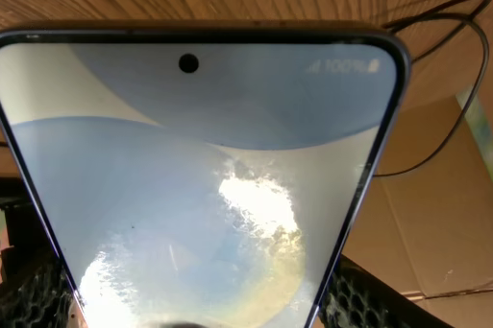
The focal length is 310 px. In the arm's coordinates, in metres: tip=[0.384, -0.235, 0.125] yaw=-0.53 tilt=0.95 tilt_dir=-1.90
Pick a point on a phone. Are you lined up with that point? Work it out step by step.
Phone: pixel (196, 132)
Going straight down, the gripper lands at: (199, 266)
Gap right in the image: about 0.008 m
Gap up in the image: about 0.036 m
Image right, in the arm's axes = (cos(yaw), sin(yaw)) = (cos(-0.53), sin(-0.53)) = (0.863, -0.506)
Image up, in the arm's axes = (-sin(yaw), cos(yaw)) = (0.506, 0.863)
Move = gap right * image right + gap up * image up = 0.008 * (0.863, -0.506) + 0.036 * (0.506, 0.863) = (0.025, 0.027) m
Goal = tip + move = (0.384, -0.235) + (0.025, 0.027) = (0.409, -0.208) m
Distance to move = sqrt(0.025^2 + 0.027^2) = 0.037 m
Lined up (within 0.02 m)? 0.037 >= 0.02, so no
